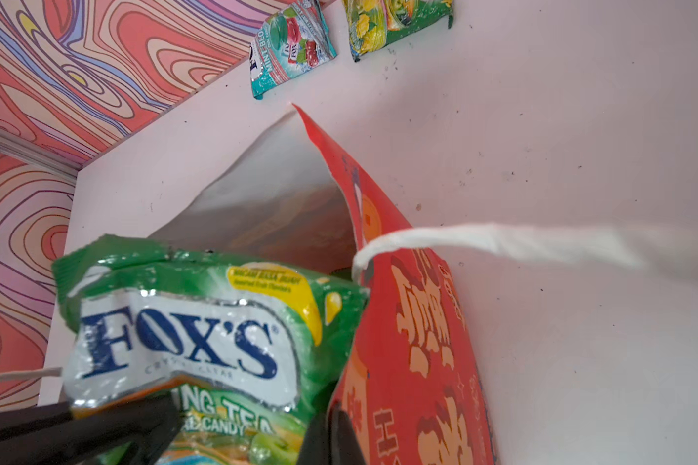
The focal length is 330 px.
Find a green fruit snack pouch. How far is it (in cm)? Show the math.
Pixel: (291, 46)
Edge pixels: (249, 64), (325, 22)
Size in the image = √((325 − 249)² + (64 − 22)²) = 87 px
Real size ≈ 13.4 cm
Distance from the camera = focal length × real size / size in the image = 330 × 13.4 / 87 = 50.8 cm
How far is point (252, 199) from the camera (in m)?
0.163
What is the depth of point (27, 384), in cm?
70.0
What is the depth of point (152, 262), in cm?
11.8
